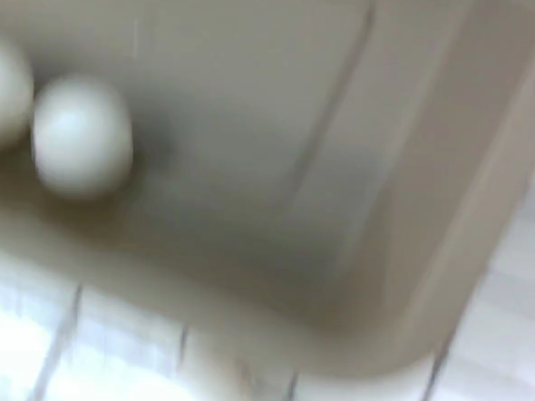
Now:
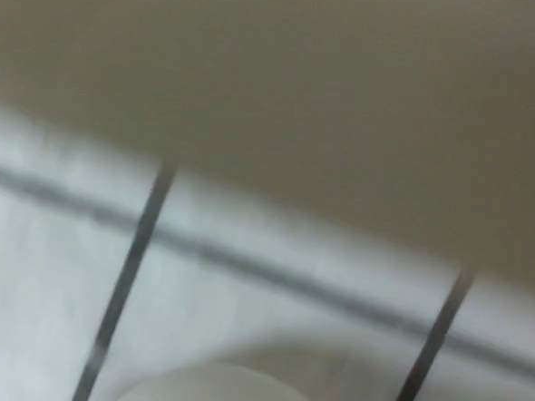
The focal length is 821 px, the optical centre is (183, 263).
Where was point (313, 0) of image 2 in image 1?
[249, 242]
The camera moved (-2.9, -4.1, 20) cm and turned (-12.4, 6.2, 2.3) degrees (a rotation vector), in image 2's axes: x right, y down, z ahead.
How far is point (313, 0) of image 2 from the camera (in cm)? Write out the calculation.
Match in image 1: (249, 242)
Lens distortion: small
Corrected for the turn = (249, 242) rotated by (12.4, -6.2, -2.3) degrees = (156, 60)
Disparity in x = 156 - 313 = -157 px
Pixels from centre = 156 - 183 = -27 px
Depth = (focal length * move right - pixels from centre * move ahead) / disparity = (821 * (-2.9) - (-27) * 20) / (-157) = (-2380.9 - (-540)) / (-157) = -1840.9 / (-157) = 11.7 cm
